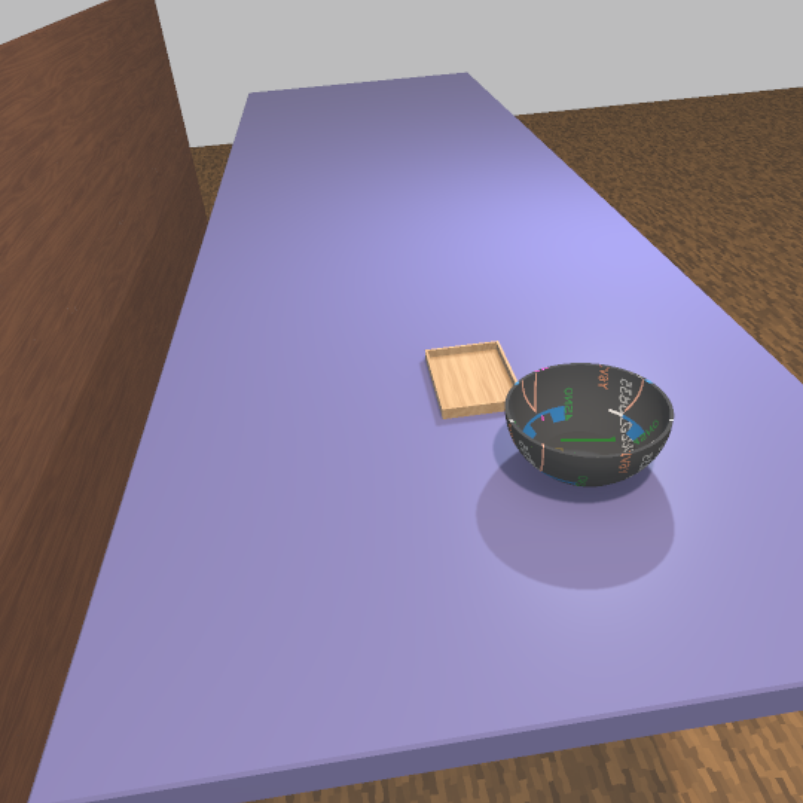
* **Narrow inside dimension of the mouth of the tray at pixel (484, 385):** 7.2 cm
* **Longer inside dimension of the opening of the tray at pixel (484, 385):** 10.5 cm
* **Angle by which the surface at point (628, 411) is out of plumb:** 31°
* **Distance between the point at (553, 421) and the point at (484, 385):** 9.4 cm
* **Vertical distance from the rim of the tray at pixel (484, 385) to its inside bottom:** 0.8 cm
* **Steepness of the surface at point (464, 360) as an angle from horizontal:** 2°
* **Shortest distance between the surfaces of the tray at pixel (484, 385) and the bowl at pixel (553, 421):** 3.2 cm
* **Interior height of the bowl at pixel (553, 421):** 5.1 cm
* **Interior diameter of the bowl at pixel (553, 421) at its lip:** 12.4 cm
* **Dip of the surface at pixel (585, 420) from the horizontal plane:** 45°
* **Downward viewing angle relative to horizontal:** 34°
